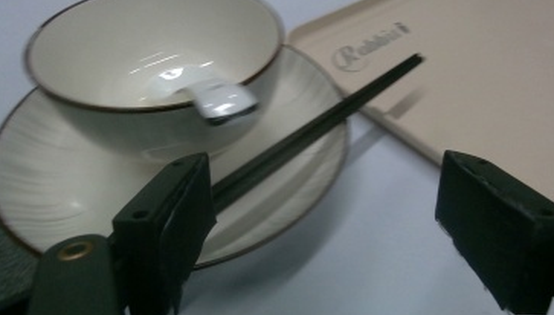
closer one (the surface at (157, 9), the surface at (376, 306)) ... the surface at (376, 306)
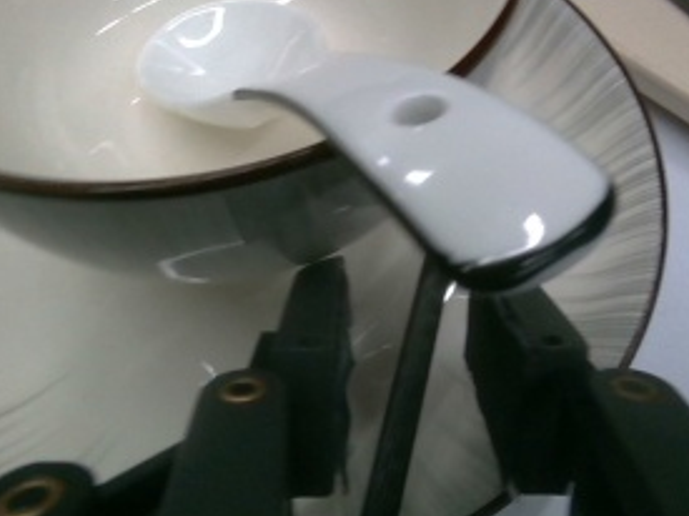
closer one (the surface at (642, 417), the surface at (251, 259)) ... the surface at (642, 417)
